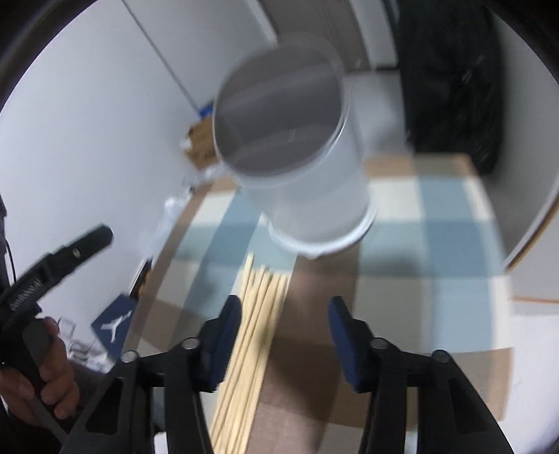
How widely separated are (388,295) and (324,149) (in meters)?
0.12

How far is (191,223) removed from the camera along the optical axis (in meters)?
0.32

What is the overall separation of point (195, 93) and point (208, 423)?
4.936ft

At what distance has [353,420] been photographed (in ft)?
0.34

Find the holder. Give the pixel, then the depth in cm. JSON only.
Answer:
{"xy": [298, 168], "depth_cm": 12.3}

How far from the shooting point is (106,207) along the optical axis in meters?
0.76

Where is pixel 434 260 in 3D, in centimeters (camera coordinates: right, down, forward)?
(13.2, 2.6, 15.2)

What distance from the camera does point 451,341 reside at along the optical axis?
0.11 meters

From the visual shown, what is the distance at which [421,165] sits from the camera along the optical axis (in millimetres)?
218

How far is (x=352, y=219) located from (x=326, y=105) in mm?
92

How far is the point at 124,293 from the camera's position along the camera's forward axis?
835mm

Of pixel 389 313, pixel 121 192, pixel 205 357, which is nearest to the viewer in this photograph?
pixel 205 357

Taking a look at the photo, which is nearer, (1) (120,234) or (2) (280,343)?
(2) (280,343)

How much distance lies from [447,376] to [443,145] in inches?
14.23

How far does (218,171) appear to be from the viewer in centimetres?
105.4

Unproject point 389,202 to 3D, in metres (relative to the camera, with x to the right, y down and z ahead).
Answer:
(0.115, -0.028, 0.208)

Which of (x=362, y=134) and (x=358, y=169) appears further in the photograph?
(x=362, y=134)

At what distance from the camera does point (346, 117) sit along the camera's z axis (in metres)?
0.11
